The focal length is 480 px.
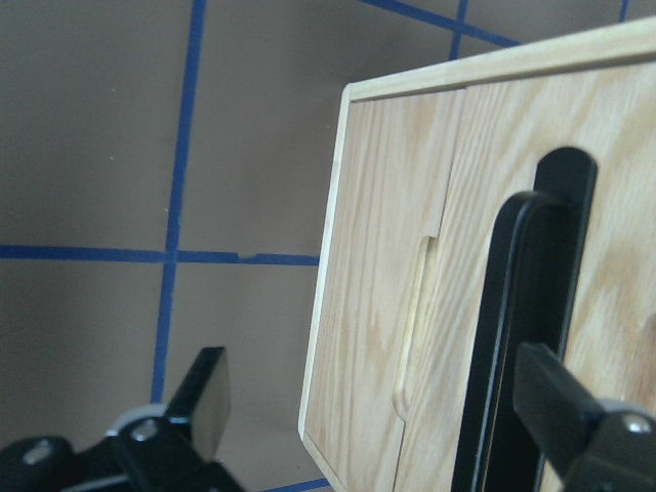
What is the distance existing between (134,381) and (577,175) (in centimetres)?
35.8

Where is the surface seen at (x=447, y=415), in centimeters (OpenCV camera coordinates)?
(6.1, 9.4, 26.4)

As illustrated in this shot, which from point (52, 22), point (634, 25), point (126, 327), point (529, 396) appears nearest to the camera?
point (529, 396)

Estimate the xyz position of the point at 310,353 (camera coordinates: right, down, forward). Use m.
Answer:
(-0.025, 0.102, 0.450)

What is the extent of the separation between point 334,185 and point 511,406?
0.854ft

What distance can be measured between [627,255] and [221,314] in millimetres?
316

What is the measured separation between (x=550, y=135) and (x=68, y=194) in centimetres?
31.8

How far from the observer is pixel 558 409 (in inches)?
4.61

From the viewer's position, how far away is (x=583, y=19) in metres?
0.53

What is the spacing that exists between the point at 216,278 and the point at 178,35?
192 millimetres

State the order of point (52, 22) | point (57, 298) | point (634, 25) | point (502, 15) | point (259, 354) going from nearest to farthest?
point (634, 25) < point (52, 22) < point (57, 298) < point (259, 354) < point (502, 15)

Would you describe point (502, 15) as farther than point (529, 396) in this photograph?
Yes

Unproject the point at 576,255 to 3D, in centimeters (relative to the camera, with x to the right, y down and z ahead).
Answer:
(10.2, 0.5, 20.4)

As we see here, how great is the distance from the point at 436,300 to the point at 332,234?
16.1cm

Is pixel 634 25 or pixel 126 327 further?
pixel 126 327

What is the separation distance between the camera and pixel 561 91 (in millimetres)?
217

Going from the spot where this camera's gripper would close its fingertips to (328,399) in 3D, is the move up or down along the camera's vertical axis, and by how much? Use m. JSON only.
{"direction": "down", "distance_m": 0.094}

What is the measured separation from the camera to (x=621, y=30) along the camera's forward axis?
0.654 feet

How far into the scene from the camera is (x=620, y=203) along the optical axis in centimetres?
19.2

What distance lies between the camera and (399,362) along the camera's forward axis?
1.023ft

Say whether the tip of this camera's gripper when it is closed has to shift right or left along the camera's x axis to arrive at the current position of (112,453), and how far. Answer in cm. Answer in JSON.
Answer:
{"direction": "left", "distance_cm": 5.6}

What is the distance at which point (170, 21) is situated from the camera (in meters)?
0.35

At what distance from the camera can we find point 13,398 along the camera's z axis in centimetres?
35.7

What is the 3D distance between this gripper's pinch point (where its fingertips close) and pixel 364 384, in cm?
20.6

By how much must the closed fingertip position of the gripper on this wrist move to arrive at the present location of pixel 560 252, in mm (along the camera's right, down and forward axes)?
(85, -35, 48)

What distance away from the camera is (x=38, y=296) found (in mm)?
350

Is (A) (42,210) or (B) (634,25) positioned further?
(A) (42,210)
